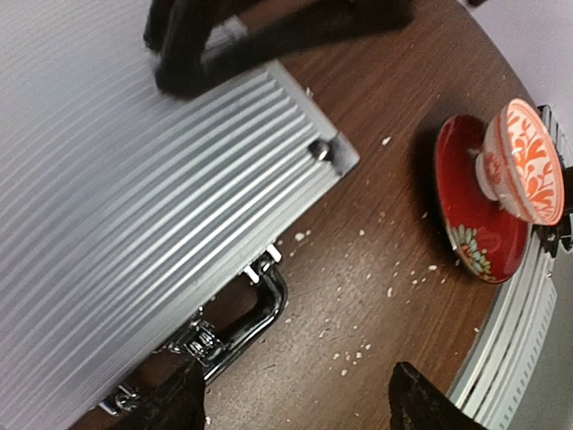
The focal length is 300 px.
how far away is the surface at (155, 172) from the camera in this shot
Along the camera's viewing axis, the surface at (155, 172) is 94 millimeters out.
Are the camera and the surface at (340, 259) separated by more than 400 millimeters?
No
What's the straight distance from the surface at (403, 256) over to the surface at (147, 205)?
The distance of the surface at (403, 256) from the surface at (147, 205) is about 173 millimeters.
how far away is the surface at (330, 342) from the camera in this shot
The range from the camera to the surface at (330, 342) is 176 millimeters.
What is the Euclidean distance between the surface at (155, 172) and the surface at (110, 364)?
The distance from the surface at (155, 172) to the surface at (110, 364) is 66 millimeters.
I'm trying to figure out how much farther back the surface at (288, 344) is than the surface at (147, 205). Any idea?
Depth-wise, the surface at (288, 344) exceeds the surface at (147, 205) by 74 millimeters.
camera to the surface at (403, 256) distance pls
From the lens, the surface at (403, 256) is about 206 millimeters away.
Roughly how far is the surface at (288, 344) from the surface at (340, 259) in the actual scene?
The 3D distance between the surface at (288, 344) and the surface at (340, 259) comes to 61 millimeters.
